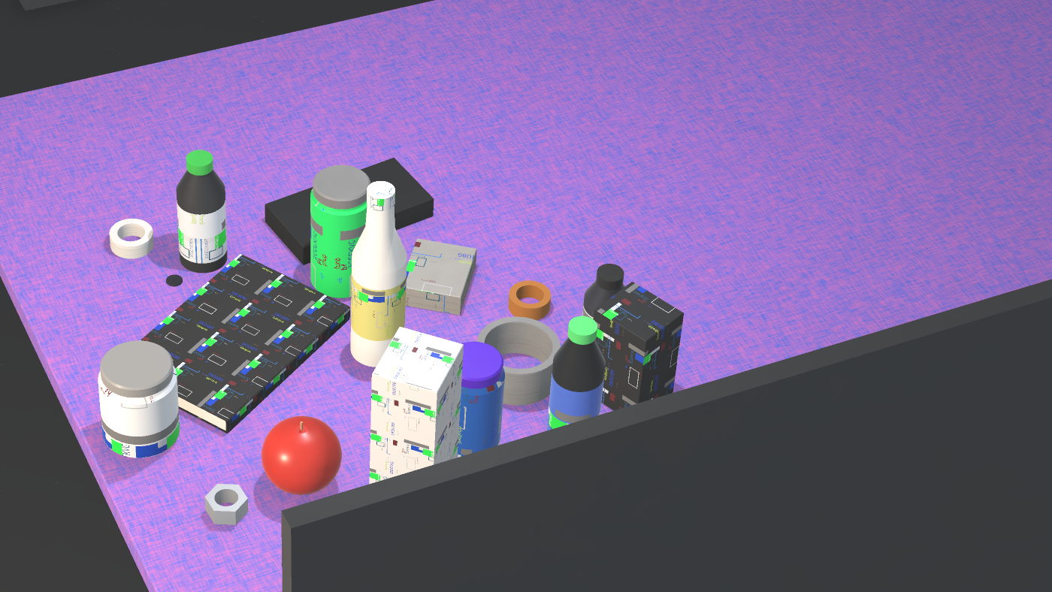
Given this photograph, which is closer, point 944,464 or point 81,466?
point 944,464

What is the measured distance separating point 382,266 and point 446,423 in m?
0.236

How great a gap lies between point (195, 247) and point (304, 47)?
0.461 meters

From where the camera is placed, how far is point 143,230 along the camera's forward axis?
9.195ft

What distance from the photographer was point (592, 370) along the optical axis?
2.508 metres

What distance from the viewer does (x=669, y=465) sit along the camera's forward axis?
1.977m

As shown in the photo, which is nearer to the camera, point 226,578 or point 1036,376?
point 1036,376

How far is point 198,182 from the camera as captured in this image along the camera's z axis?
8.863 feet

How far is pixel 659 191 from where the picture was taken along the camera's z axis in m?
2.937

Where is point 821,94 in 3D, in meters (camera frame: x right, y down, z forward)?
(0.383, -0.261, 3.106)

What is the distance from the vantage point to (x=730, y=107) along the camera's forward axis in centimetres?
307.3

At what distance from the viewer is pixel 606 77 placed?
310.7 cm

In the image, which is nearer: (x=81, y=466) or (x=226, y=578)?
(x=226, y=578)

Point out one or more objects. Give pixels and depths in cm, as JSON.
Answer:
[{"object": "bottle", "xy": [201, 215], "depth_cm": 271.9}, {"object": "book", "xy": [243, 339], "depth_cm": 267.0}]

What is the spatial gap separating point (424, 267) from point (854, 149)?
0.610m

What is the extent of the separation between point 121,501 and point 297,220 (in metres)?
0.460

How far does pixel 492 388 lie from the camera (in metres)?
2.484

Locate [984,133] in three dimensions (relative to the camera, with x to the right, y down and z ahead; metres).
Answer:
(0.586, -0.208, 3.065)
